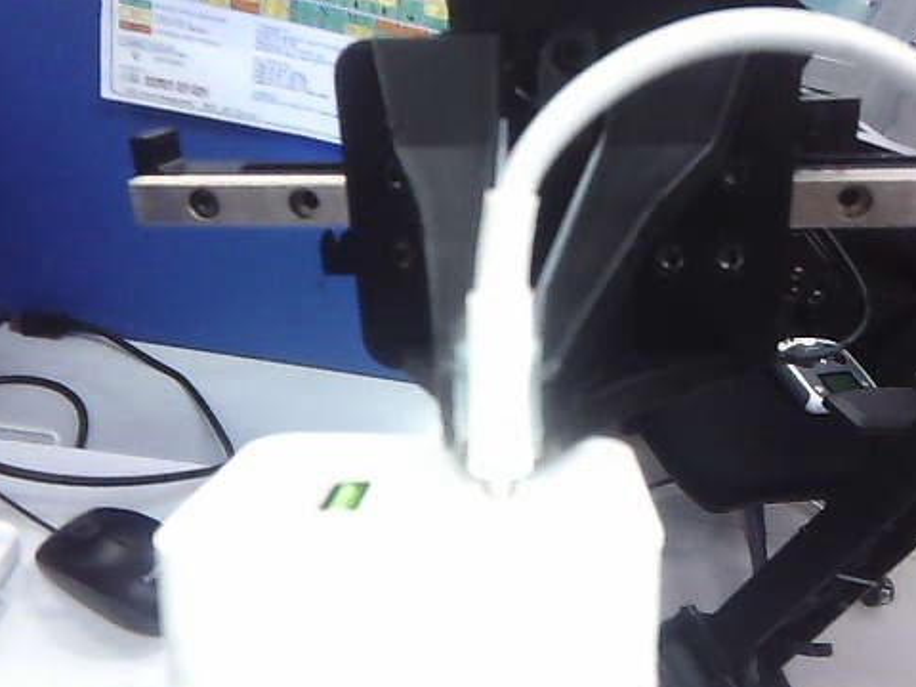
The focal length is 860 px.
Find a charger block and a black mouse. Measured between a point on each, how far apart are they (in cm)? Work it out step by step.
Charger block: at (367, 607), depth ≈ 7.3 cm
Black mouse: at (100, 556), depth ≈ 52.7 cm
Gap across the image ≈ 27.0 cm
Depth gap = 52.7 - 7.3 = 45.4 cm
Straight-line distance = √(gap across the image² + depth gap²) = √(27.0² + 45.4²) = 52.8 cm
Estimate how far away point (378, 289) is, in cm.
16.3
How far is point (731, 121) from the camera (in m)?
0.127
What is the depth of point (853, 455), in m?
1.412
